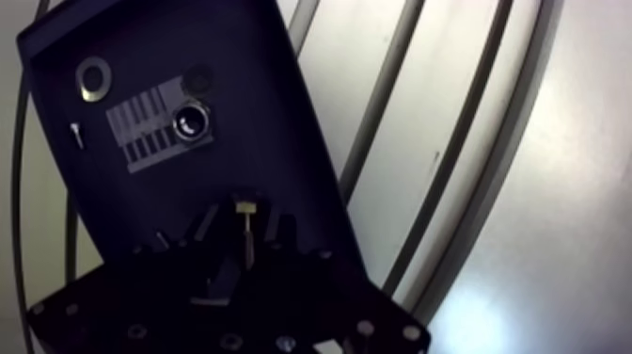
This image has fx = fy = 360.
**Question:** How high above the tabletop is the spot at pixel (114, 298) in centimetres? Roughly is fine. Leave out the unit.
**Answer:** 8

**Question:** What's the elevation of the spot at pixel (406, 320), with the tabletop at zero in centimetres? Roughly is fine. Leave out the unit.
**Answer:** 9

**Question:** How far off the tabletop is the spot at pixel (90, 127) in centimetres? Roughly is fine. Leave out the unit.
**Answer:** 0

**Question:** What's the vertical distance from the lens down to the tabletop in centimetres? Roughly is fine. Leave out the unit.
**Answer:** 17

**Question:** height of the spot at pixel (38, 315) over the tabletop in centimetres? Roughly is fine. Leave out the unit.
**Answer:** 10

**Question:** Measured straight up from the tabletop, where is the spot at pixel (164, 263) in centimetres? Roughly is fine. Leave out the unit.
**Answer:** 6

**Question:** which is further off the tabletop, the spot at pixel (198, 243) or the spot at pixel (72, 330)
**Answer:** spot at pixel (72, 330)

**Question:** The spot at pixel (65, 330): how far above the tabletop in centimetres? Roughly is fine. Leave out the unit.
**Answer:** 10

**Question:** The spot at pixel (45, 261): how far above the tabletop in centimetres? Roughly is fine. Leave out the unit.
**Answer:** 0

